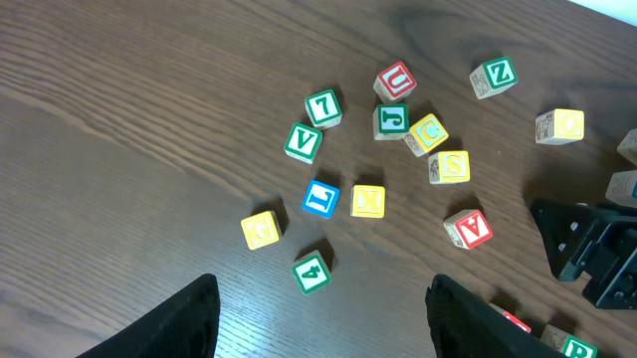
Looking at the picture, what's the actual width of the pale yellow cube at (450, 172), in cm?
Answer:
around 3.9 cm
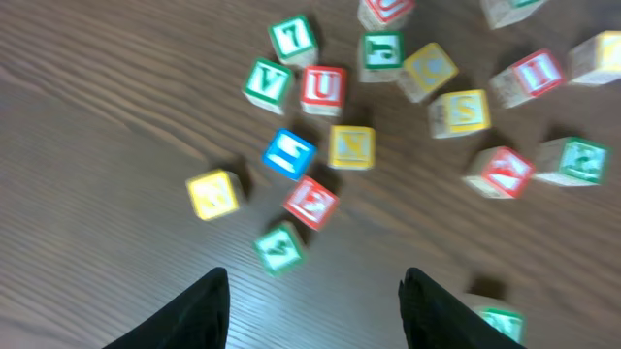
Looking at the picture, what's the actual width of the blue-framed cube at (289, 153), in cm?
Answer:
around 3.4 cm
